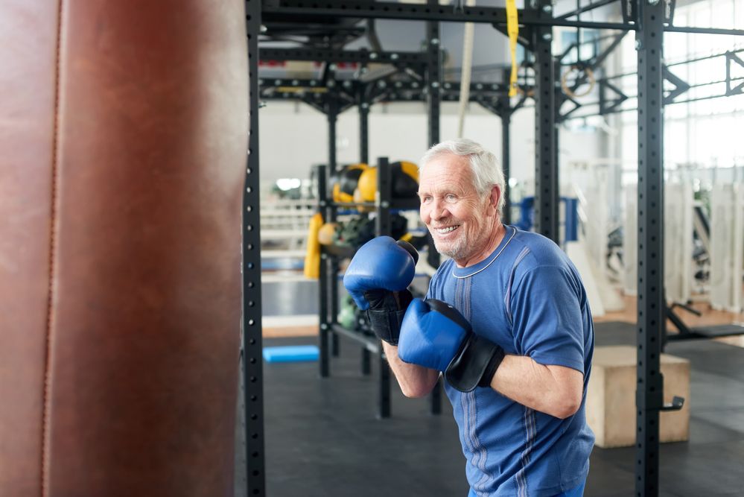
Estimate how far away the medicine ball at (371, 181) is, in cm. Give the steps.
Endpoints: (357, 185), (418, 176)
Actual size ≈ 39.5 cm
Size in pixels = √((418 − 357)² + (185 − 176)²) = 62 px
Focal length ≈ 740 px
Distance from the camera = focal length × actual size / size in pixels = 740 × 39.5 / 62 = 471.5 cm
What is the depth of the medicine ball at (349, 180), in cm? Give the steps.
Endpoints: (357, 163), (336, 202)
Actual size ≈ 32.9 cm
Size in pixels = √((357 − 336)² + (202 − 163)²) = 44 px
Distance from the camera = focal length × actual size / size in pixels = 740 × 32.9 / 44 = 553.3 cm
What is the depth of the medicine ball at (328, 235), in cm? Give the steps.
Endpoints: (327, 222), (327, 245)
Actual size ≈ 18.0 cm
Size in pixels = 245 − 222 = 23 px
Distance from the camera = focal length × actual size / size in pixels = 740 × 18.0 / 23 = 579.1 cm
